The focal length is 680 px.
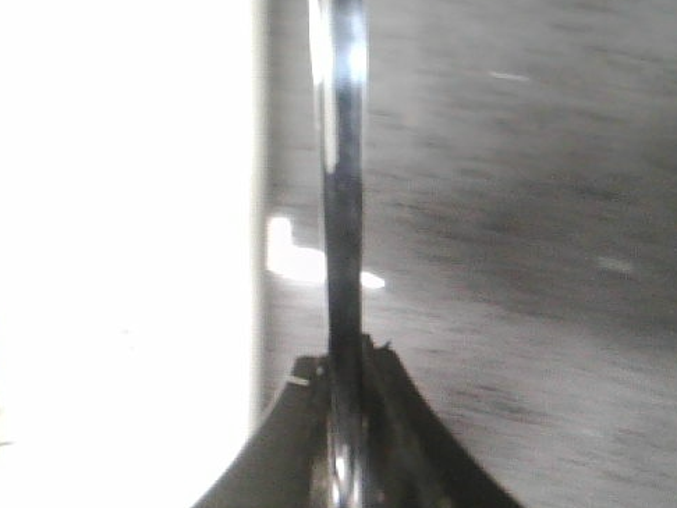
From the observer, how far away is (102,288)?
206 millimetres

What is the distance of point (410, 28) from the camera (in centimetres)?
17.6

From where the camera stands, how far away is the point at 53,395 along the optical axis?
217 millimetres

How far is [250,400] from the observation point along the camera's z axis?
20.3 centimetres

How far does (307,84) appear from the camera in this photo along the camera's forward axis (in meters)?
0.183

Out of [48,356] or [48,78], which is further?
[48,356]

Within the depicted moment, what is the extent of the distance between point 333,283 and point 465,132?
0.262 ft

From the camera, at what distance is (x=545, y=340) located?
189 mm

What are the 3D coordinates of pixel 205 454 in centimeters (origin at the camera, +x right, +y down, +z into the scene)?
(-4.0, 6.1, 21.3)

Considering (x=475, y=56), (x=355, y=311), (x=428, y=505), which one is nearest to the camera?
(x=428, y=505)

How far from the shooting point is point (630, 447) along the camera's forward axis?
0.192 m

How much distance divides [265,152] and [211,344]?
59mm

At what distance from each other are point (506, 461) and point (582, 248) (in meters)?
0.065

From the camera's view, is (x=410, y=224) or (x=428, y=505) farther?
(x=410, y=224)

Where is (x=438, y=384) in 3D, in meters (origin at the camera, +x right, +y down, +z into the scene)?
(0.028, 0.037, 0.197)

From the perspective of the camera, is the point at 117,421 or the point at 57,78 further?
the point at 117,421

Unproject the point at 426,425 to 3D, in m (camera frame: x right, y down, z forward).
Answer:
(0.011, 0.022, 0.089)

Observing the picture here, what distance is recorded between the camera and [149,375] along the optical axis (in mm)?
210

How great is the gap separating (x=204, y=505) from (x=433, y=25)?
0.138 meters

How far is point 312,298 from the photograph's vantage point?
0.196m

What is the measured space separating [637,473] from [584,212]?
0.074 m

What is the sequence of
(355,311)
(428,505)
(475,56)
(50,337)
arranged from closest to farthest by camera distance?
(428,505), (355,311), (475,56), (50,337)

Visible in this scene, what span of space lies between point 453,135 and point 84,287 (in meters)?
0.117
